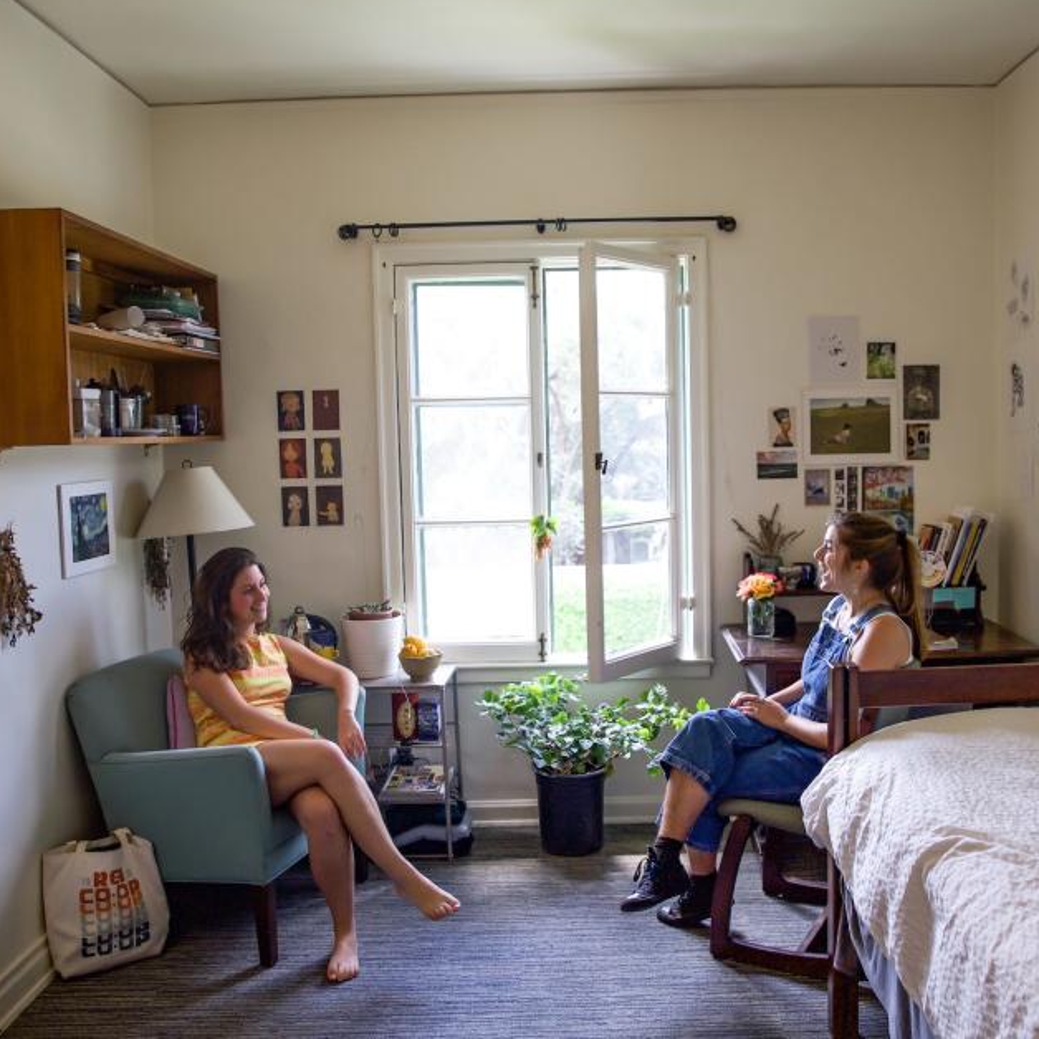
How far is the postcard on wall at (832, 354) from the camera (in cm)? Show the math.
Endpoints: (836, 315), (836, 384)
Physical size ≈ 24.8 cm
Size in the image = 384 - 315 = 69 px
Focal length ≈ 980 px
Distance from the camera = focal length · physical size / size in the image = 980 · 24.8 / 69 = 352.2 cm
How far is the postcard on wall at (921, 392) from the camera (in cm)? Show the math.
Endpoints: (921, 364), (921, 421)
Physical size ≈ 20.9 cm
Size in the image = 421 - 364 = 57 px
Distance from the camera = focal length · physical size / size in the image = 980 · 20.9 / 57 = 359.3 cm
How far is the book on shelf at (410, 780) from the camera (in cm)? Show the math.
Endpoints: (386, 778), (447, 780)
Physical size ≈ 20.7 cm
Size in the image = √((447 - 386)² + (780 - 778)²) = 61 px
Distance from the camera = focal length · physical size / size in the image = 980 · 20.7 / 61 = 332.6 cm
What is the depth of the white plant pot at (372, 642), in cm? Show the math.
Endpoints: (372, 614), (372, 680)
Physical size ≈ 22.7 cm
Size in the image = 680 - 614 = 66 px
Distance from the camera = focal length · physical size / size in the image = 980 · 22.7 / 66 = 337.1 cm
